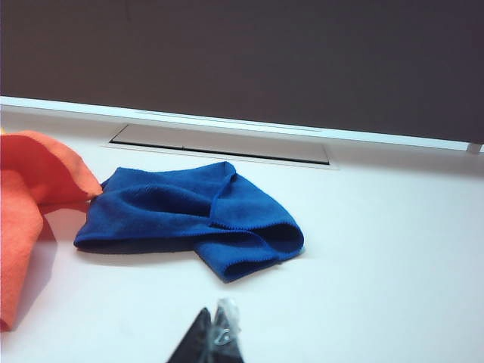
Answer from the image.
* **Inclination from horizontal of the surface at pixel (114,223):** 51°
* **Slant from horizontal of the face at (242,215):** 22°
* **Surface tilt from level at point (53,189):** 70°
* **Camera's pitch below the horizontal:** 28°
